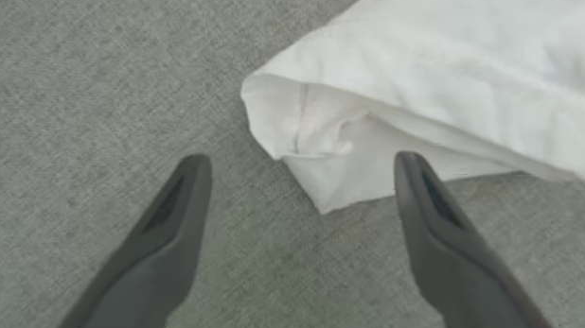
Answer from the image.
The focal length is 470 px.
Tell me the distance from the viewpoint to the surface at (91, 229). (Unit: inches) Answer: 5.2 inches.
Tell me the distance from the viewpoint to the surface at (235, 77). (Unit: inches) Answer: 5.0 inches.
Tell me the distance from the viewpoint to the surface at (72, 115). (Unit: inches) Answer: 5.1 inches.
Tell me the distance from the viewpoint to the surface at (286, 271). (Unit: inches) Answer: 5.2 inches.
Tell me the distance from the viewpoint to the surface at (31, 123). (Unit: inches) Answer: 5.1 inches.
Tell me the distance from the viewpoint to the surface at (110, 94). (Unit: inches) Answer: 5.1 inches.
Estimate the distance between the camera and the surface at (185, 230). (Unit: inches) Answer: 3.2 inches.
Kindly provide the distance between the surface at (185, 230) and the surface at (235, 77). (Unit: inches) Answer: 2.3 inches.
